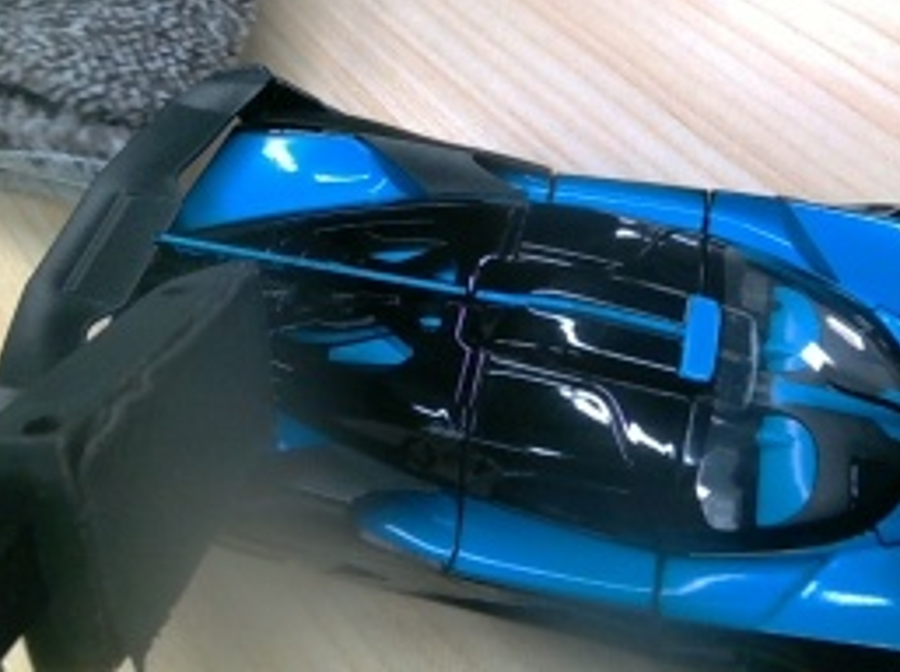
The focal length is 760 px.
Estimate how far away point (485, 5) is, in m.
0.180
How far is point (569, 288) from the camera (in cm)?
9.9
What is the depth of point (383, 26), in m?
0.177
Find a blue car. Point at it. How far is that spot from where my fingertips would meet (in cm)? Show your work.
Where the fingertips would meet: pixel (595, 295), depth ≈ 11.2 cm
Blue car: pixel (604, 365), depth ≈ 9.4 cm
Ahead = object depth − fingertip depth = 9.4 − 11.2 = -1.8 cm
Right of the fingertips ≈ 0.0 cm
Down from the fingertips ≈ 0.8 cm
Total distance = √(ahead² + right² + down²) = √((-1.8)² + 0.0² + 0.8²) = 2.0 cm
